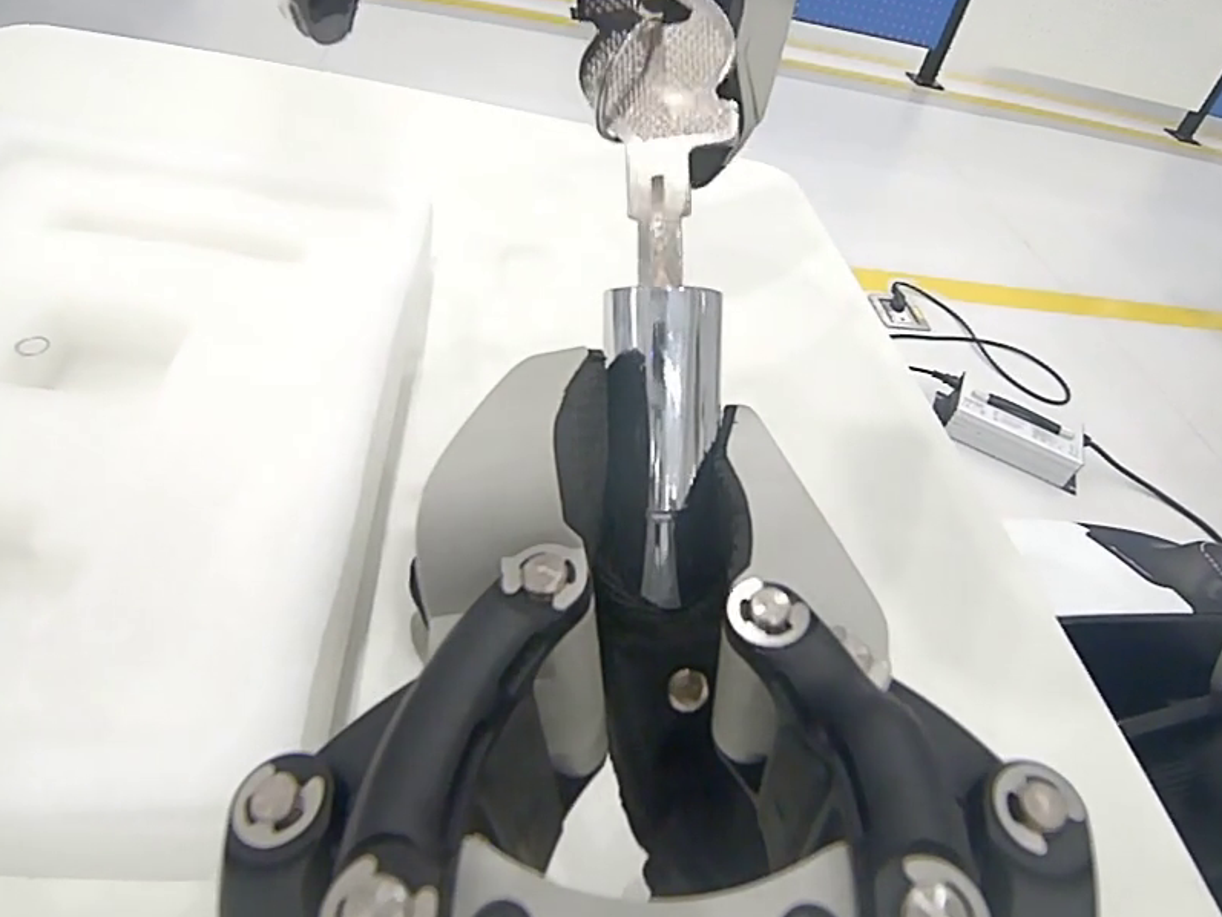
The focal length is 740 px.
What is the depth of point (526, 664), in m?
0.082
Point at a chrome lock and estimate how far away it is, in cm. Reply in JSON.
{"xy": [663, 353], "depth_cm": 10.9}
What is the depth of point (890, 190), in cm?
221.2
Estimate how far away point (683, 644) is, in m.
0.105
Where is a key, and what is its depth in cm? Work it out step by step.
Pixel: (656, 77)
Opposite edges: (581, 63), (732, 58)
Size in pixels = √((732 - 581)² + (63 - 58)²) = 151 px
True size ≈ 2.4 cm
Distance from the camera = focal length · true size / size in pixels = 740 · 2.4 / 151 = 11.8 cm
